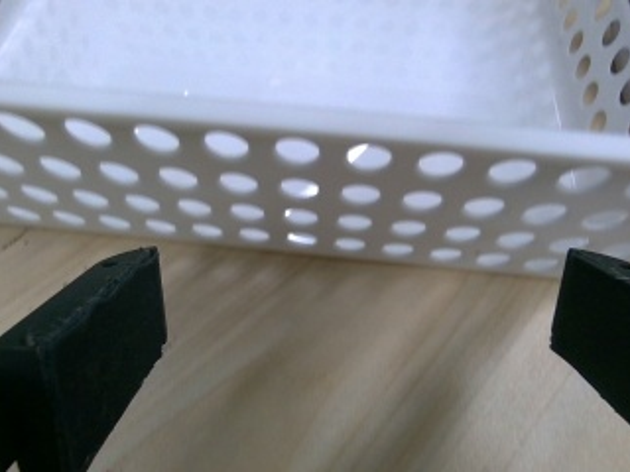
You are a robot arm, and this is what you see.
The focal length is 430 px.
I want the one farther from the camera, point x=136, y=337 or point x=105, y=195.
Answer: point x=105, y=195
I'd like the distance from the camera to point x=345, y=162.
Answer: 94 mm
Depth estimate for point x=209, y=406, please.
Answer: 127 mm
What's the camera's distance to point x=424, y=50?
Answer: 191 mm
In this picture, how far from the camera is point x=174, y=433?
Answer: 123 mm
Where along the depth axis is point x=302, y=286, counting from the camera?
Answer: 143 mm
